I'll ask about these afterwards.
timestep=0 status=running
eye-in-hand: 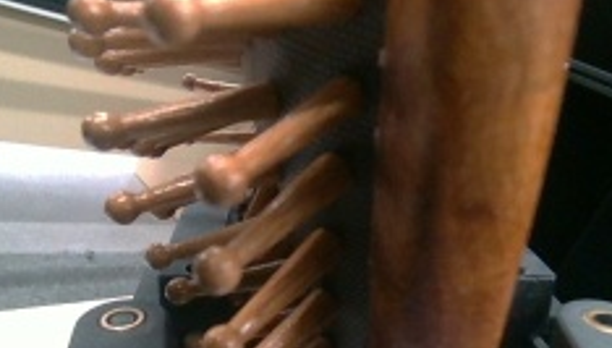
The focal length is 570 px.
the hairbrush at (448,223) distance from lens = 5.7 cm
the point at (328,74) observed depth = 6.7 cm
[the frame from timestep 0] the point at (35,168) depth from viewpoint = 206.0 cm
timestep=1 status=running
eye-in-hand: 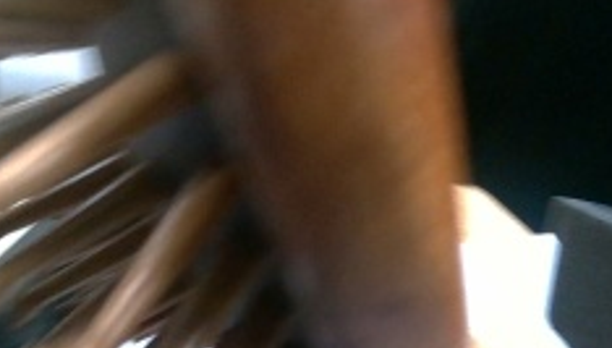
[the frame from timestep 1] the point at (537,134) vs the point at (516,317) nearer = the point at (516,317)
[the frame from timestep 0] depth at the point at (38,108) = 146.8 cm
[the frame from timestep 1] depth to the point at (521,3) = 114.0 cm
